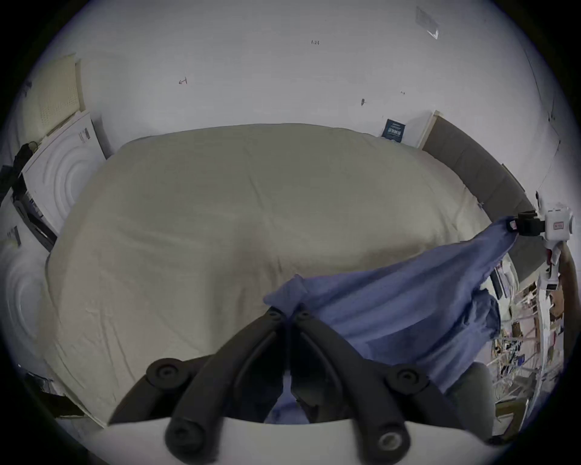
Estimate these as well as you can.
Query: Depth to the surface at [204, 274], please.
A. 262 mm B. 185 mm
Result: A.
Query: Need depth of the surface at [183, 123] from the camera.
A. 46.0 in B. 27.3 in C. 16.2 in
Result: B.
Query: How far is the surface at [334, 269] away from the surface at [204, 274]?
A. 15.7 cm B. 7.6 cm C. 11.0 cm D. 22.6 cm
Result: D.
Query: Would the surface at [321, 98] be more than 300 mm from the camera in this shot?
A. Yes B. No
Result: A.
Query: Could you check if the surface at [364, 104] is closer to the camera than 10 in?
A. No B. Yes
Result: A.
